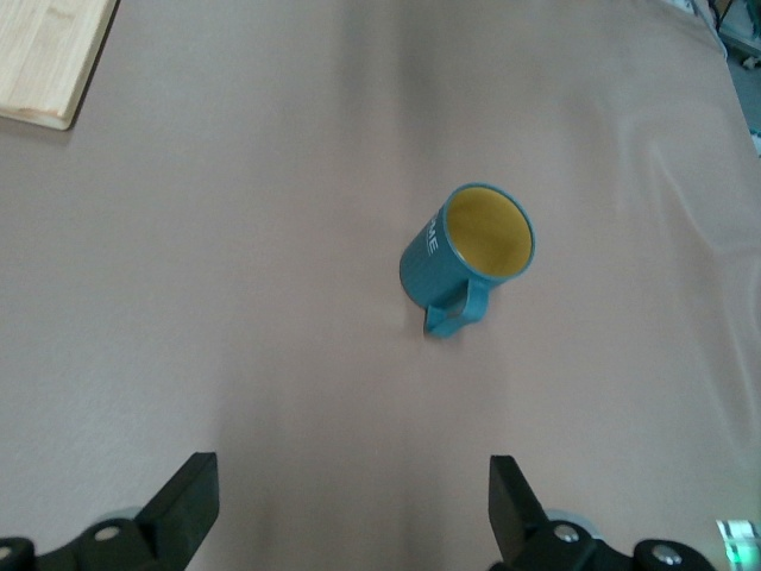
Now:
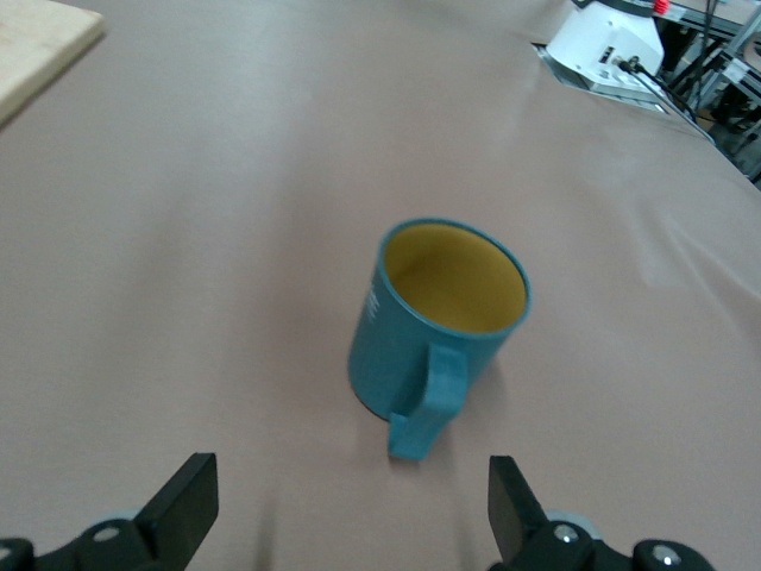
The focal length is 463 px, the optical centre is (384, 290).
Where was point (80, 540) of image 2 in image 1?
on the gripper
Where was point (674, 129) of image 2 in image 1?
[694, 36]
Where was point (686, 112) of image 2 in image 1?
[713, 13]
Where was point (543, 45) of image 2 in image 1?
out of view
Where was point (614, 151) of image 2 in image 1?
[628, 67]
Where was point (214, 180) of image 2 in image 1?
[292, 93]
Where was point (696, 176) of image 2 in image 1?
[692, 100]
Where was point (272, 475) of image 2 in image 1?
[357, 338]
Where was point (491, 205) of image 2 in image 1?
[512, 128]
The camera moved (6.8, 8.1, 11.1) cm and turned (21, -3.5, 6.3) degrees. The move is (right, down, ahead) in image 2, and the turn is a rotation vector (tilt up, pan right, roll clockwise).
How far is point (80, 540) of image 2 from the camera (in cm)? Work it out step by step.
Same point in image 1: it moves with the camera, so can't triangulate
Estimated depth ≈ 10.2 cm
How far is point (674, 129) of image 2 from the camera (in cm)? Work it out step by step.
Same point in image 1: (694, 36)
Lens distortion: small
Without the rotation = (694, 36) rotated by (-21, 3.5, -6.3) degrees = (674, 192)
Shift in y = 192 − 129 = 63 px
Pixels from centre = 192 − 290 = -98 px
Depth = (focal length × move down − pixels from centre × move ahead) ÷ shift = (463 × 8.1 − (-98) × 11.1) ÷ 63 = (3750.3 − (-1087.8)) ÷ 63 = 4838.1 ÷ 63 = 76.8 cm
